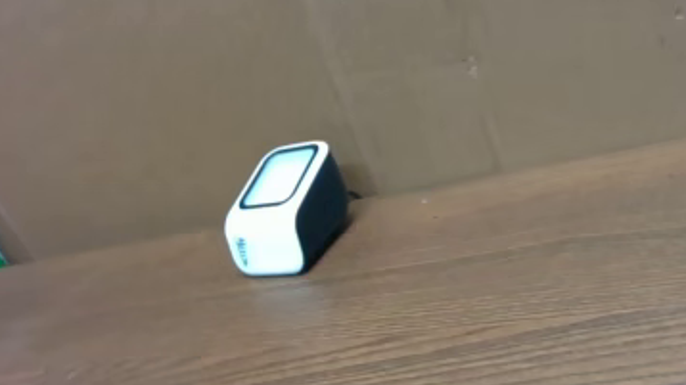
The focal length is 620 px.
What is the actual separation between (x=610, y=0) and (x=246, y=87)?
0.400 meters

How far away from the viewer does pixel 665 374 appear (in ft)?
1.023

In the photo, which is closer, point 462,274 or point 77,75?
point 462,274

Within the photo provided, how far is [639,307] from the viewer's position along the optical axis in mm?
369

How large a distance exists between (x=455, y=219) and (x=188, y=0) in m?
0.374

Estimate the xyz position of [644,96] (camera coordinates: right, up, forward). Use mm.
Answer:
(282, 90, 547)

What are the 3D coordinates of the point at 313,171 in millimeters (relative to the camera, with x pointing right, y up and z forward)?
(-26, 20, 615)

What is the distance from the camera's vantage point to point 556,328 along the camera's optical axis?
15.09 inches

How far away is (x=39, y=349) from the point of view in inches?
26.85

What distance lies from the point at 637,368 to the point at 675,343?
0.028 meters

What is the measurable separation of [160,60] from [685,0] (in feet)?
1.856

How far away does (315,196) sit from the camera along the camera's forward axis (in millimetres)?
610

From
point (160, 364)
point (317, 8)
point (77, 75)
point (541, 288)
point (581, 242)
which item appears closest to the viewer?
point (541, 288)

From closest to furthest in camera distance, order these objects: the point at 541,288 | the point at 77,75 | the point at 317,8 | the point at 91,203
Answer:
1. the point at 541,288
2. the point at 317,8
3. the point at 77,75
4. the point at 91,203

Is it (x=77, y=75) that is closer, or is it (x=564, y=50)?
(x=564, y=50)

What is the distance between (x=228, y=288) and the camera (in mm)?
638

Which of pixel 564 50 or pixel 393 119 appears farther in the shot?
pixel 393 119

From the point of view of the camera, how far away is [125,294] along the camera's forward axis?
0.736 metres

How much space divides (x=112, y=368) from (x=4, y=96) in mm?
506

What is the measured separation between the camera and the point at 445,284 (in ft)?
1.588

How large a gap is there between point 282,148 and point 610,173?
13.23 inches

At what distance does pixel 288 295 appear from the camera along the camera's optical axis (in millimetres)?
574

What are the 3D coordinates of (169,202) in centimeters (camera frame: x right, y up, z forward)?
(-22.6, -1.4, 87.6)
